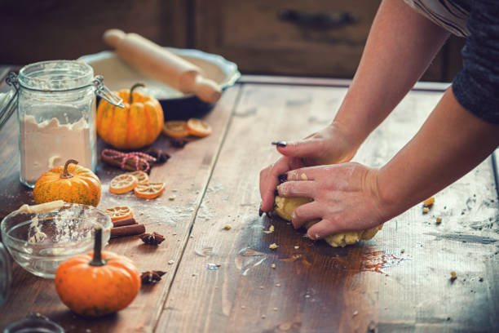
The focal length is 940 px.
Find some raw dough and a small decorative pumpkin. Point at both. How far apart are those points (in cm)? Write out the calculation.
Raw dough: pixel (331, 240), depth ≈ 127.8 cm
Small decorative pumpkin: pixel (97, 281), depth ≈ 111.3 cm
Offset across the image ≈ 29.5 cm
Depth offset = 127.8 - 111.3 = 16.5 cm
Straight-line distance = √(offset across the image² + depth offset²) = √(29.5² + 16.5²) = 33.8 cm
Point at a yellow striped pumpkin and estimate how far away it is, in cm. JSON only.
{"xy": [130, 120], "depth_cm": 153.0}
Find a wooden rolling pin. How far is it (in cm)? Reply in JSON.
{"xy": [162, 64], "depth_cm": 172.4}
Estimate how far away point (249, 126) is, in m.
1.656
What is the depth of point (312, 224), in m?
1.304
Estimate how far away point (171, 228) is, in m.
1.315
